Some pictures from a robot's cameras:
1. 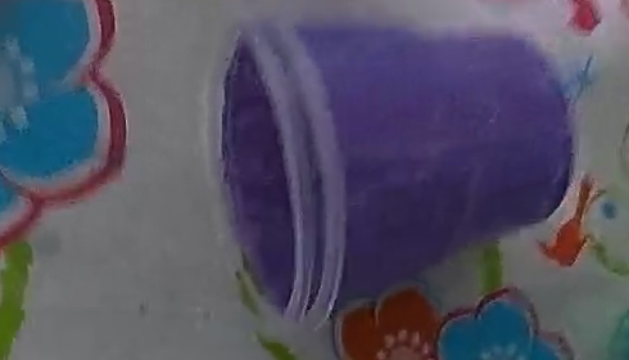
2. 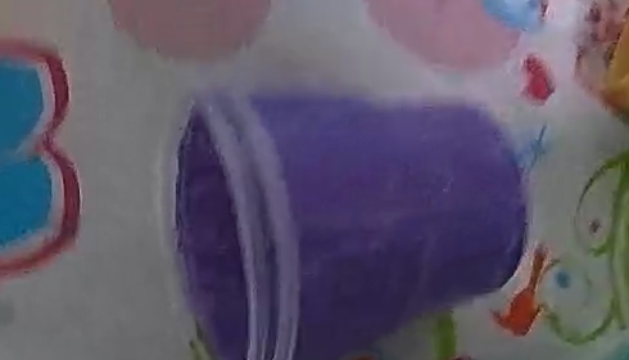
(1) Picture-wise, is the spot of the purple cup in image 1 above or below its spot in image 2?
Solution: above
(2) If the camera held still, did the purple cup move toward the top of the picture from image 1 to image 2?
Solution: no
